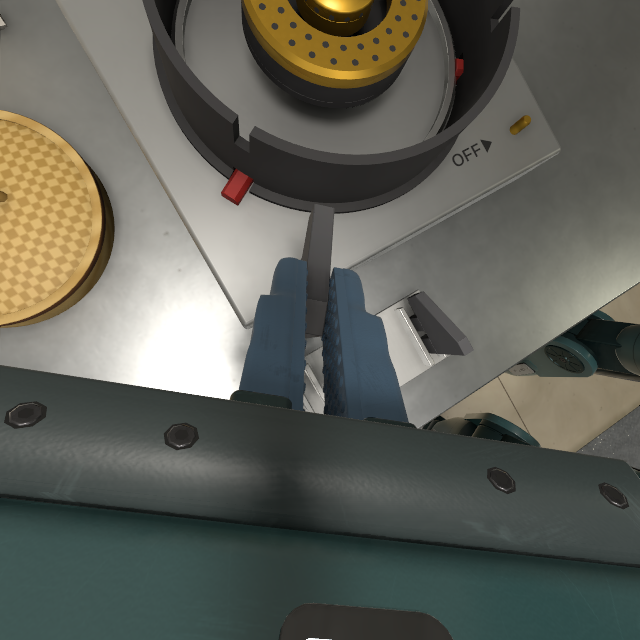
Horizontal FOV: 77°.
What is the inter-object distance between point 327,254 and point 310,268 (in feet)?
0.035

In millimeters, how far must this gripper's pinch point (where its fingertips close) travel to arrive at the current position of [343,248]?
152

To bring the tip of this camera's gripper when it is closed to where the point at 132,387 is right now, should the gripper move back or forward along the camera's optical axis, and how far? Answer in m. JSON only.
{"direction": "back", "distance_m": 0.089}

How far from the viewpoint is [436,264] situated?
0.389 metres

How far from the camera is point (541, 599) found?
0.050 metres

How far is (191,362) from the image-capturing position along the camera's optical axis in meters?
0.347

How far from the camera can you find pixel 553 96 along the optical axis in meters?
0.421

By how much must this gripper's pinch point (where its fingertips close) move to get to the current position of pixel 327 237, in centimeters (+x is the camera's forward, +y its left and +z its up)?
(0.7, -0.5, 2.0)

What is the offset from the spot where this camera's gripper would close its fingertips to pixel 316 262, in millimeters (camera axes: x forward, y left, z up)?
(-2, -1, 9)

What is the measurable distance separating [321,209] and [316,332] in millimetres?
59

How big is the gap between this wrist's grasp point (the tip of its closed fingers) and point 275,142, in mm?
112

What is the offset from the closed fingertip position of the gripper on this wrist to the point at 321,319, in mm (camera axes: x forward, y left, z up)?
(-13, -3, -13)

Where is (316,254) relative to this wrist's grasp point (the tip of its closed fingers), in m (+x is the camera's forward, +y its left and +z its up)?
(0.000, -0.001, 0.012)

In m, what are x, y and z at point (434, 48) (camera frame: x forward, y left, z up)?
(0.318, -0.091, 0.215)

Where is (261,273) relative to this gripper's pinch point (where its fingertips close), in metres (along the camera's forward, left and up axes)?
(0.134, 0.040, 0.020)

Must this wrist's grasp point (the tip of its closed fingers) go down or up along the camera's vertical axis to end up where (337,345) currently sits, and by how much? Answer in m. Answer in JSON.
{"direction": "down", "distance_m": 0.020}

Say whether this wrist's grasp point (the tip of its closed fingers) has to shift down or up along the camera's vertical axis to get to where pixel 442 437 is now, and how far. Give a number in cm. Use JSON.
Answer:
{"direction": "down", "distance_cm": 3.3}

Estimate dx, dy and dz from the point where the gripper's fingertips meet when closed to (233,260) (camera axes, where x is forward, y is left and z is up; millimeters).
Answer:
(131, 59, 29)

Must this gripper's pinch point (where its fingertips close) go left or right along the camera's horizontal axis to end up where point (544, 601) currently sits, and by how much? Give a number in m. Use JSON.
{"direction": "right", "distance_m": 0.030}
